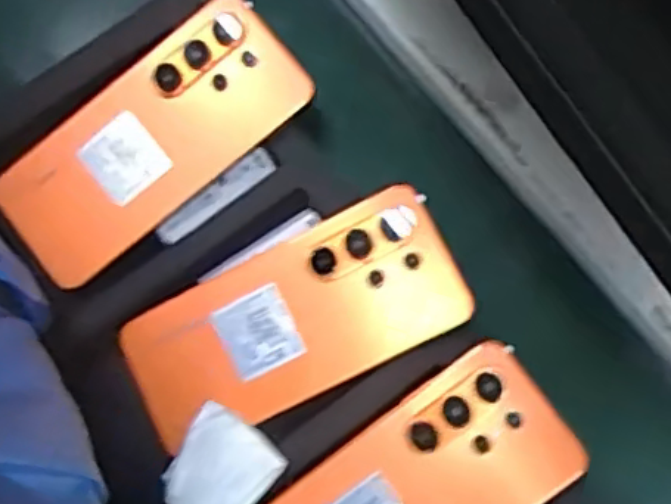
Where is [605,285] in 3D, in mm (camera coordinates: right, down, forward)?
(145, 18, 448)

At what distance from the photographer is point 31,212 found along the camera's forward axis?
42.7 cm

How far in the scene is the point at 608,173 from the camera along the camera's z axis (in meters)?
0.29

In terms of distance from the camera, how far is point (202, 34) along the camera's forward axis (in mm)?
434

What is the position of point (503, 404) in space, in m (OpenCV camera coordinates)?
(0.081, 0.074, 0.400)

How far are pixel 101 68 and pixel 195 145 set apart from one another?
72 mm

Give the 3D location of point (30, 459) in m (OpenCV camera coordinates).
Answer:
(-0.107, 0.072, 0.286)

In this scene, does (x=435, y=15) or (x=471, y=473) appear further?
(x=435, y=15)

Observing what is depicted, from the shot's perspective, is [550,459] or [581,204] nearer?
[550,459]

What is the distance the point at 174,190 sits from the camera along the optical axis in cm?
43.9

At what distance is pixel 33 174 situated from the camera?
0.43m

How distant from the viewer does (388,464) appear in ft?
1.33

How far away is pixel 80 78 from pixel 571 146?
0.902ft

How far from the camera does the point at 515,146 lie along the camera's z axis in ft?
1.49

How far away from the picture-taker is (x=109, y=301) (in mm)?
428

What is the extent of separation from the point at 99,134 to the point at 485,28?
8.55 inches

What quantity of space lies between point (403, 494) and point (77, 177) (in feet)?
0.77

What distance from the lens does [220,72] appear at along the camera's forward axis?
436mm

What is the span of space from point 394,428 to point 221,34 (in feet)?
0.73

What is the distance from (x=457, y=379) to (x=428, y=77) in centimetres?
17.5

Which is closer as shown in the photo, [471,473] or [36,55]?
[471,473]
